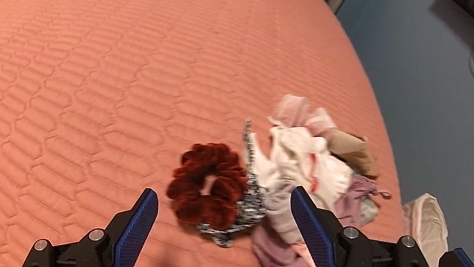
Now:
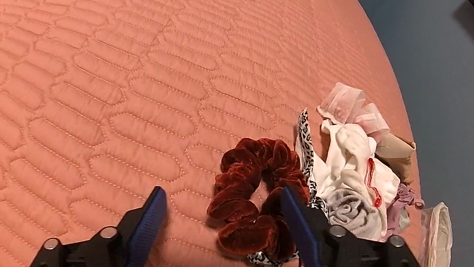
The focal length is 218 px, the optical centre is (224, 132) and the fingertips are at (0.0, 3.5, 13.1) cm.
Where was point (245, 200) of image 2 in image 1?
[190, 184]
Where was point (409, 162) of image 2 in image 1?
[364, 155]
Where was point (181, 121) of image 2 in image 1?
[153, 135]
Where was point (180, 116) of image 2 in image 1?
[152, 132]
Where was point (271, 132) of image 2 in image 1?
[223, 139]
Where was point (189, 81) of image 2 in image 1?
[160, 106]
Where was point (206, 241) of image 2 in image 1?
[170, 219]
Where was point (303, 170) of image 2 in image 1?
[244, 165]
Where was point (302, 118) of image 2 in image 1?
[245, 126]
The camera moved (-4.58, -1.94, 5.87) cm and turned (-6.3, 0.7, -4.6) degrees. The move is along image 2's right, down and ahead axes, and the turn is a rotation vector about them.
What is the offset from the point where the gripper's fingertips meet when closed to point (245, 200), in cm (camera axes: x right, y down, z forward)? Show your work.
Match in image 1: (190, 184)
Lens distortion: small
Without the rotation = (190, 184) rotated by (6.3, -0.7, 4.6) degrees = (185, 156)
Parallax in x = 185 - 245 = -60 px
Pixels from centre = 185 - 224 = -39 px
Depth = (focal length · move right - pixels from centre · move ahead) / parallax = (218 · (-4.58) - (-39) · 5.87) / (-60) = (-998.44 - (-228.93)) / (-60) = -769.51 / (-60) = 12.8 cm
Right of the camera ≈ 1.3 cm
Down from the camera ≈ 4.2 cm
From the fingertips = (right, down, depth) - fingertips = (1.3, 4.2, 12.8) - (0.0, 3.5, 13.1) = (1.3, 0.7, -0.3) cm
Between the fingers? yes
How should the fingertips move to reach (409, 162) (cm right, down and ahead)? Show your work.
Match in image 1: (364, 155)
Lens distortion: too large to triangulate
Depth ≈ 19.4 cm
Right of the camera ≈ 22.9 cm
Down from the camera ≈ 3.7 cm
From the fingertips = (right, down, depth) - fingertips = (22.9, 3.7, 19.4) - (0.0, 3.5, 13.1) = (22.9, 0.2, 6.3) cm
Between the fingers? no
